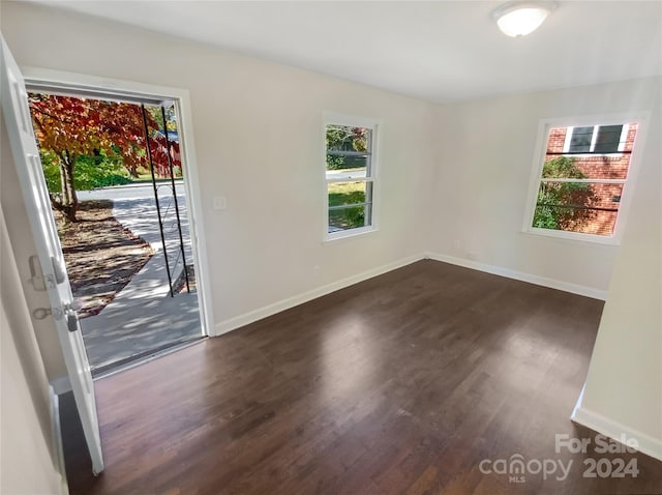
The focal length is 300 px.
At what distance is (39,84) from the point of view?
1.87 meters

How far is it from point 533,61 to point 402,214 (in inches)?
93.7

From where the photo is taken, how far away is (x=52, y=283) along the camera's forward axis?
133 cm

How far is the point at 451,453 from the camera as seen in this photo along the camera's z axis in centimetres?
171

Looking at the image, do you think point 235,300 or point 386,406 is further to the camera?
point 235,300

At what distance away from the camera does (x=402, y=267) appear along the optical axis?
4.78m

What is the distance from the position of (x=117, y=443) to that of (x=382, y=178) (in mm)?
3708

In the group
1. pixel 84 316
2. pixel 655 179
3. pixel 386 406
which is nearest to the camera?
pixel 655 179

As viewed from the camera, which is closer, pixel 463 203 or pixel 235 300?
pixel 235 300

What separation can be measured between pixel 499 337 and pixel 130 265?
5.28m

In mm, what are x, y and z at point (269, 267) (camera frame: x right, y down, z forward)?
(-640, 210, 3162)

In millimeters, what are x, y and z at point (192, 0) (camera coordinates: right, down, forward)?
(-772, -1380, 1701)

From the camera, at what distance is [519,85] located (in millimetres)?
3471

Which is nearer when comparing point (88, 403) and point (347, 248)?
point (88, 403)

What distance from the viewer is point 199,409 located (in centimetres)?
200

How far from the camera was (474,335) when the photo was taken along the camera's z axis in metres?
2.89

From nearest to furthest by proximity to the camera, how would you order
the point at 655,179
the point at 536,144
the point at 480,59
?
the point at 655,179, the point at 480,59, the point at 536,144

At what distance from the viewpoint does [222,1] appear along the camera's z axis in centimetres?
171

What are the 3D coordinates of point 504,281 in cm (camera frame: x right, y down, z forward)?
(242, 47, 424)

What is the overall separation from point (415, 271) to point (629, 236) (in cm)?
302

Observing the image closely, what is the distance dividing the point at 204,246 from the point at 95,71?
1380mm

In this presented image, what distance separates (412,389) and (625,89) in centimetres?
384

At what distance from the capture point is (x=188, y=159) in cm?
242
